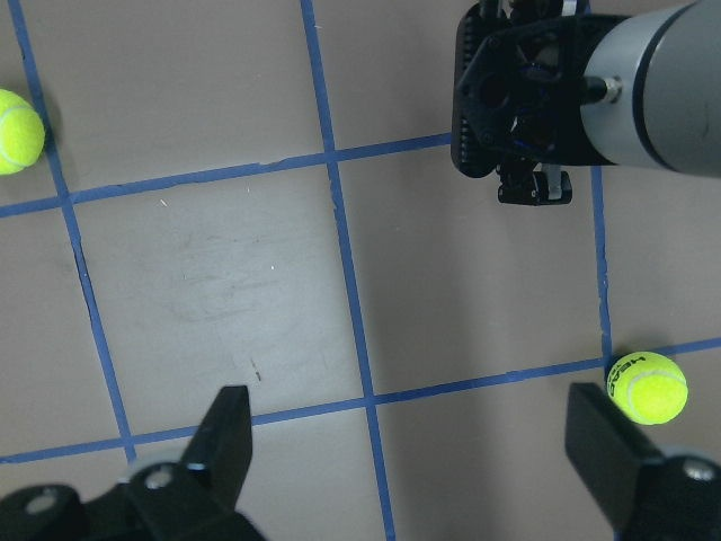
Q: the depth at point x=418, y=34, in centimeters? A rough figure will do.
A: Maybe 46 centimeters.
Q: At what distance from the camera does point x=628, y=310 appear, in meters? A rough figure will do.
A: Point x=628, y=310 sits about 0.52 meters away.
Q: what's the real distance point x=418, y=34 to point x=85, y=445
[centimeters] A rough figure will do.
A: About 50 centimeters.
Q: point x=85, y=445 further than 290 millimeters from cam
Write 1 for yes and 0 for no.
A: 1
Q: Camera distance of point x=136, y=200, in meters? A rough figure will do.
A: I'd estimate 0.48 meters.
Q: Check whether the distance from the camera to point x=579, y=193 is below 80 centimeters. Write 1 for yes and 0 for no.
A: 1
